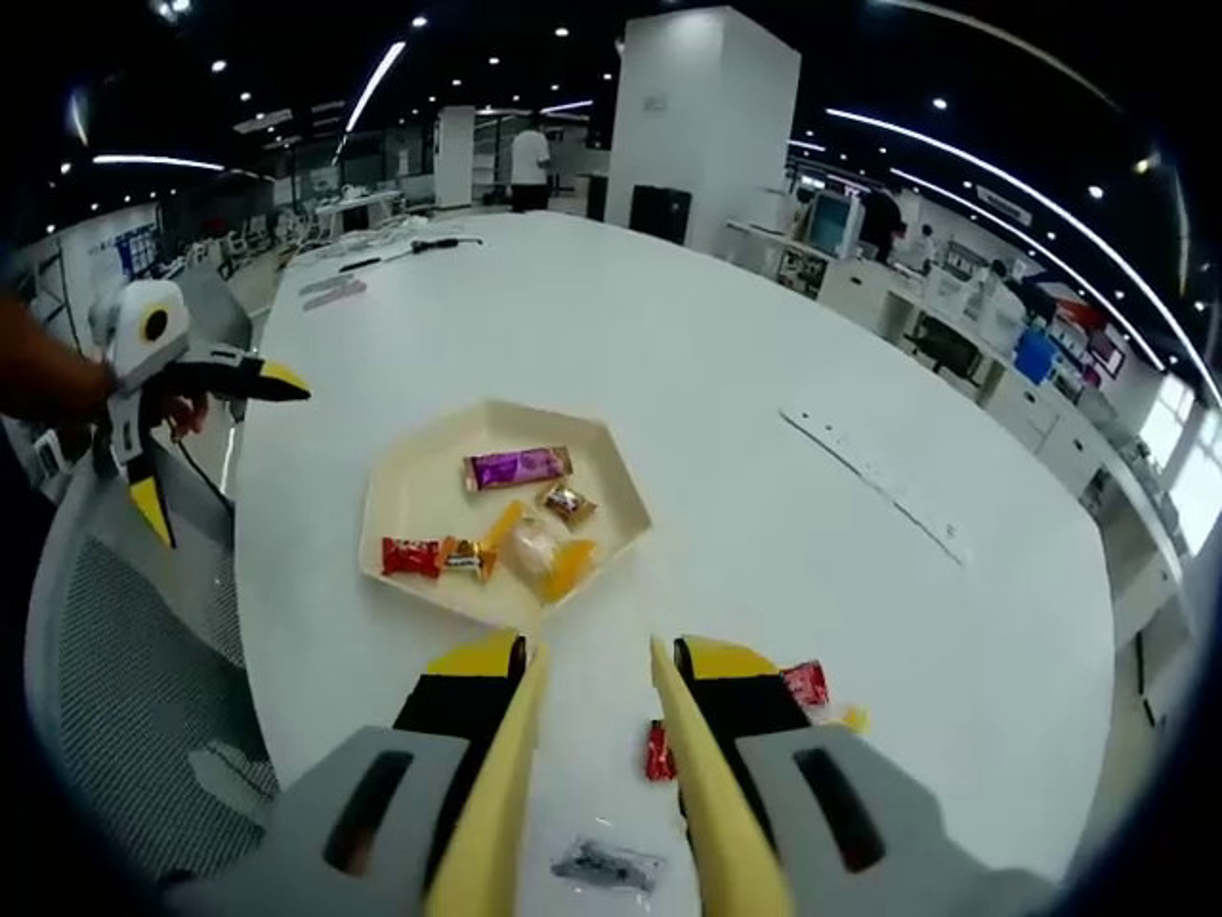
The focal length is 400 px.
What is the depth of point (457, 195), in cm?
492.7
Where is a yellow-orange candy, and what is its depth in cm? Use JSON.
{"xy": [535, 553], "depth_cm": 24.6}
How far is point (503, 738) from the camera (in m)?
0.060
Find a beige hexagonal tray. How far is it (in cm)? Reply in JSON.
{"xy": [411, 507], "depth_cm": 28.8}
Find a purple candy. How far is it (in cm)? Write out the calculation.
Location: (516, 465)
Edges: (469, 474), (569, 461)
Size in the image = √((569 − 469)² + (474 − 461)²) = 101 px
Physical size ≈ 8.1 cm
Depth = focal length × physical size ÷ size in the image = 400 × 8.1 ÷ 101 = 32.1 cm
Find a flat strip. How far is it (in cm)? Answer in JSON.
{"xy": [879, 488], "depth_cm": 36.7}
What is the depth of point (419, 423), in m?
0.373
